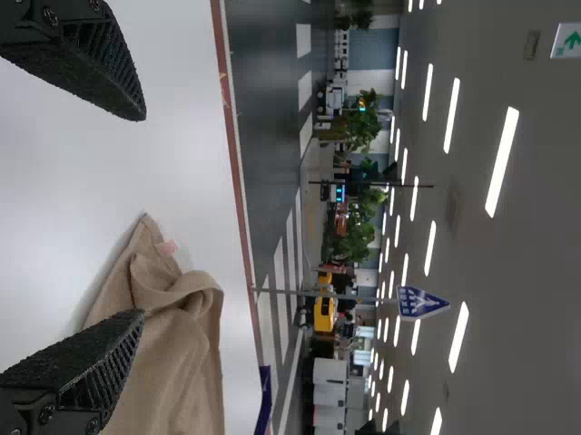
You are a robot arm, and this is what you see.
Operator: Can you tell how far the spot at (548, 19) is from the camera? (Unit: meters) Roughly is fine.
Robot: around 3.2 metres
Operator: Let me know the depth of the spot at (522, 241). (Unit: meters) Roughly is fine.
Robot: around 3.5 metres
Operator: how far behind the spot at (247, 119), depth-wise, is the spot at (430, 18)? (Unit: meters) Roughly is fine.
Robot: around 4.6 metres
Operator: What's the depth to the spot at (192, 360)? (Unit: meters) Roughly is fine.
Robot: around 0.4 metres
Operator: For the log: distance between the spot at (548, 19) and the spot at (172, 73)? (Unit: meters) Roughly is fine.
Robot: around 4.0 metres
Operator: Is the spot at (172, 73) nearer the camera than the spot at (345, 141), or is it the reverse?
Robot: the spot at (172, 73)
